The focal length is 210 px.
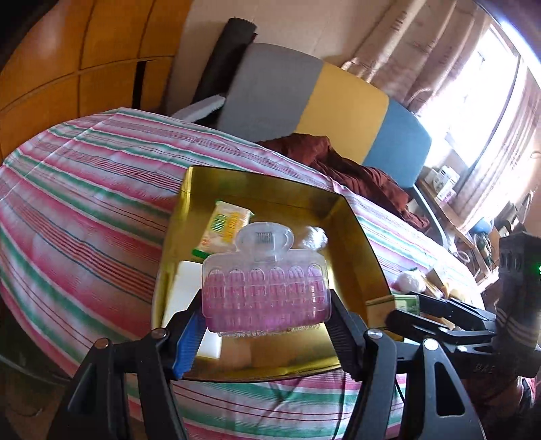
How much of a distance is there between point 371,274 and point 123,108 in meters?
0.80

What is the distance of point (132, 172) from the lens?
0.31 m

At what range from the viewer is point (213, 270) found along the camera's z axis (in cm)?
9.7

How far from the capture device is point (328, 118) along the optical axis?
84.6 centimetres

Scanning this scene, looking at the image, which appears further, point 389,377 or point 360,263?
point 360,263

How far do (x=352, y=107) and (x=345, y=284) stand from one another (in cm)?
91.1

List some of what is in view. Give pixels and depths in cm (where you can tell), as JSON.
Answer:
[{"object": "clear pink hair-roller pack", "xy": [265, 294]}, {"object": "gold tray", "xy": [342, 217], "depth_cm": 35.4}]

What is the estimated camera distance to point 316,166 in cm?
59.7

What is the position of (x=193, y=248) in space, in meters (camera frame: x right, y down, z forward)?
(-0.092, 0.016, 0.251)

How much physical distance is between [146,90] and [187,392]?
1269 millimetres

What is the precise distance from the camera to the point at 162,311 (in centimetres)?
17.4

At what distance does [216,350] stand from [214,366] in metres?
0.02

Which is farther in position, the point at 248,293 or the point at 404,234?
the point at 404,234

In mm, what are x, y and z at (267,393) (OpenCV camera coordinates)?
(2, 157, 164)

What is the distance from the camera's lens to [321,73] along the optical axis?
0.73m

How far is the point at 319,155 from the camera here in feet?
2.04

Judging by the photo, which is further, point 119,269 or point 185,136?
point 185,136

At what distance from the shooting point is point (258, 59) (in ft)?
2.37
